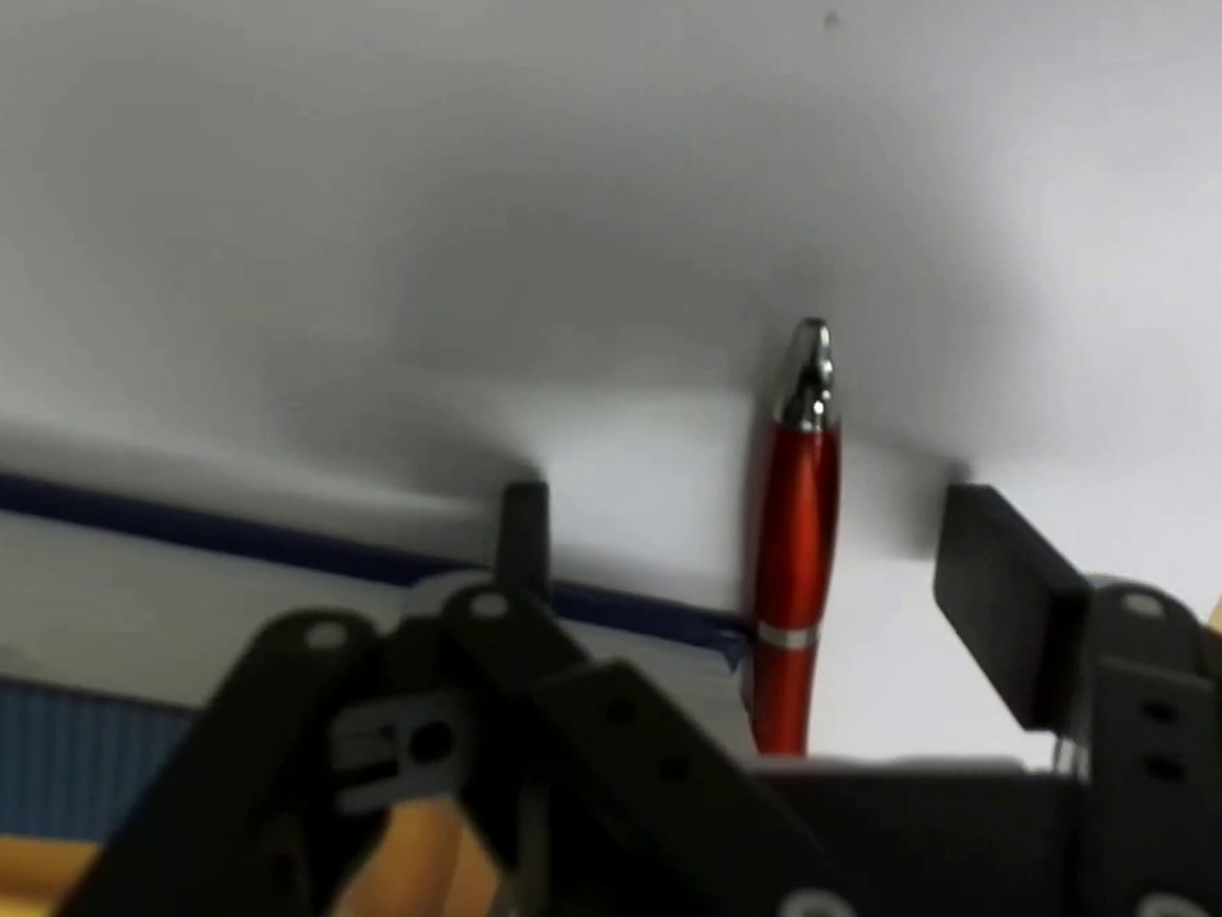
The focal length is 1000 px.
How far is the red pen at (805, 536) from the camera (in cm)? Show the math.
Actual size ≈ 1.2 cm
Opposite edges: (759, 533), (835, 539)
Size in pixels = √((835 − 759)² + (539 − 533)²) = 76 px
Distance = focal length × actual size ÷ size in pixels = 1000 × 1.2 ÷ 76 = 15.8 cm
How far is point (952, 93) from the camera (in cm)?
13.4
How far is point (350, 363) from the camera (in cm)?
15.2
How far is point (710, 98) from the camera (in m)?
0.13
